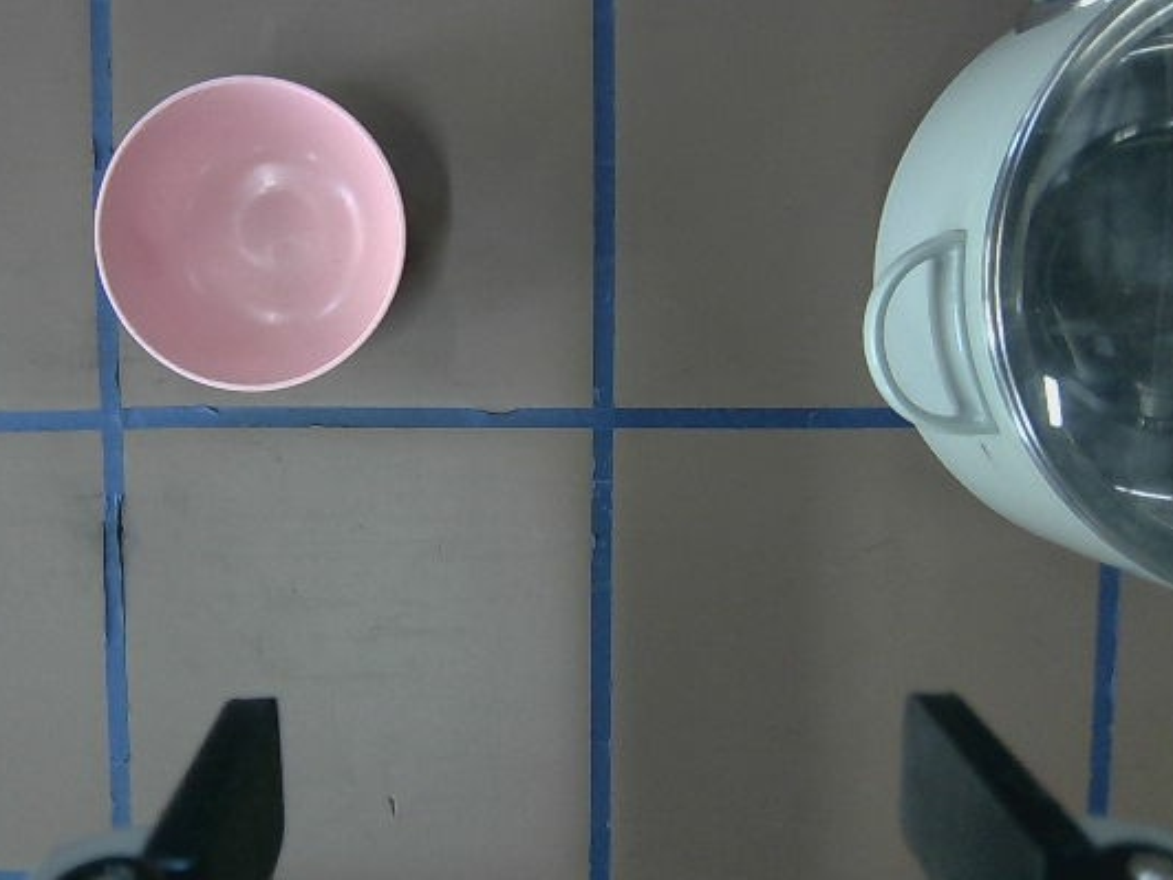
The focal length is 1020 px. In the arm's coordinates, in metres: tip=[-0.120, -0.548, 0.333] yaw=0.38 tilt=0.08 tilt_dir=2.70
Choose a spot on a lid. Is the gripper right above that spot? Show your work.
Lid: pixel (1096, 261)
Where the gripper would land: (569, 439)
Offset right in the image ≈ 0.228 m
Offset up in the image ≈ 0.082 m
Image right, in the arm's axes = (cos(yaw), sin(yaw)) = (cos(0.38), sin(0.38)) = (0.929, 0.371)
Image up, in the arm's axes = (-sin(yaw), cos(yaw)) = (-0.371, 0.929)
Move = offset right * image right + offset up * image up = 0.228 * (0.929, 0.371) + 0.082 * (-0.371, 0.929) = (0.181, 0.161) m
New position = tip + move = (-0.120, -0.548) + (0.181, 0.161) = (0.061, -0.387) m
Distance to move = sqrt(0.181^2 + 0.161^2) = 0.242 m
Lined up (within 0.02 m)? 0.242 >= 0.02, so no
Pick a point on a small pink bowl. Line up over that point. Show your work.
Small pink bowl: pixel (248, 217)
Where the gripper would land: (569, 439)
Offset right in the image ≈ -0.152 m
Offset up in the image ≈ 0.108 m
Image right, in the arm's axes = (cos(yaw), sin(yaw)) = (cos(0.38), sin(0.38)) = (0.929, 0.371)
Image up, in the arm's axes = (-sin(yaw), cos(yaw)) = (-0.371, 0.929)
Move = offset right * image right + offset up * image up = -0.152 * (0.929, 0.371) + 0.108 * (-0.371, 0.929) = (-0.181, 0.044) m
New position = tip + move = (-0.120, -0.548) + (-0.181, 0.044) = (-0.301, -0.504) m
Distance to move = sqrt((-0.181)^2 + 0.044^2) = 0.186 m
Lined up already (within 0.02 m)? 0.186 >= 0.02, so no
